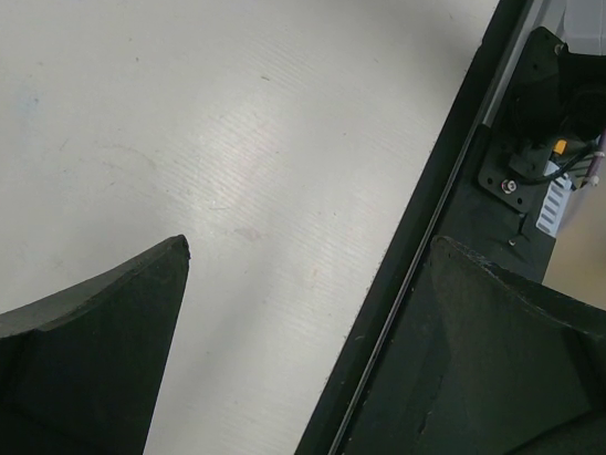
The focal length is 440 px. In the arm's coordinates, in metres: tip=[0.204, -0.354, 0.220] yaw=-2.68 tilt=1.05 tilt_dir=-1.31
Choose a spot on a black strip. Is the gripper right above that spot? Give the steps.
Black strip: pixel (425, 205)
Going straight down, the gripper lands at: (225, 250)
Offset right in the picture ≈ 0.184 m
Offset up in the picture ≈ 0.042 m
Picture right, in the arm's axes = (cos(yaw), sin(yaw)) = (cos(-2.68), sin(-2.68)) = (-0.895, -0.445)
Picture up, in the arm's axes = (-sin(yaw), cos(yaw)) = (0.445, -0.895)
Move = offset right × picture right + offset up × picture up = 0.184 × (-0.895, -0.445) + 0.042 × (0.445, -0.895) = (-0.146, -0.119) m
Target = tip + move = (0.204, -0.354) + (-0.146, -0.119) = (0.058, -0.473) m
Distance to move = √((-0.146)² + (-0.119)²) = 0.188 m
Lined up (within 0.02 m)? 0.188 ≥ 0.02, so no
